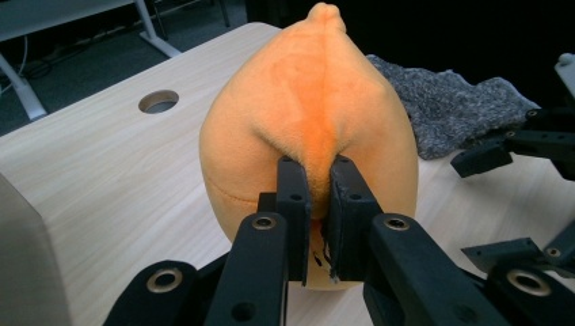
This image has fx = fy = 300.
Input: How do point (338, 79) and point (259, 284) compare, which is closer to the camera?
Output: point (259, 284)
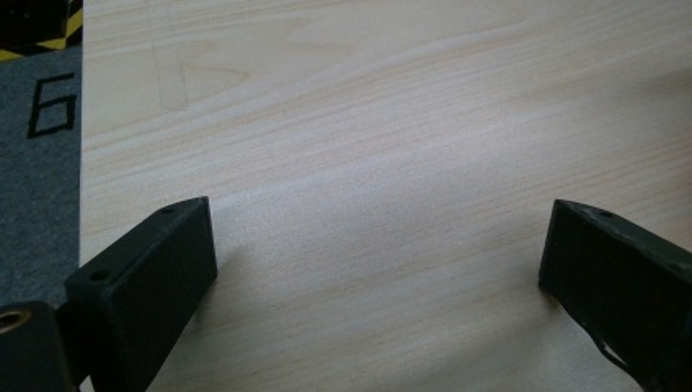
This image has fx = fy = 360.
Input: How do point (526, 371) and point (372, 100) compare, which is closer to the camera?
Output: point (526, 371)
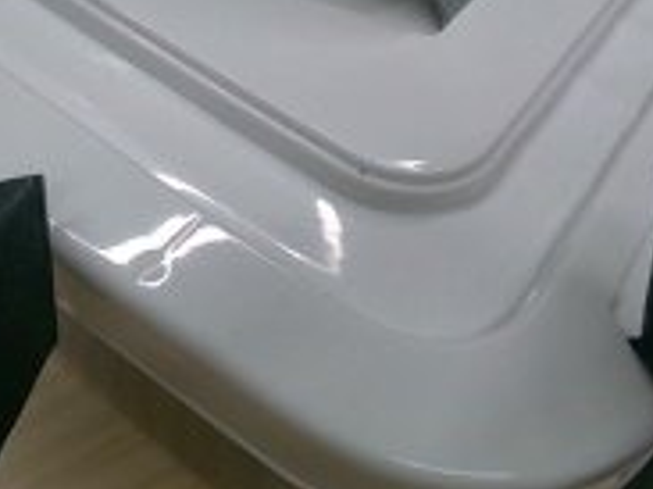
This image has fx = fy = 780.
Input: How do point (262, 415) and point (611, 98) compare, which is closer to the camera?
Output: point (262, 415)
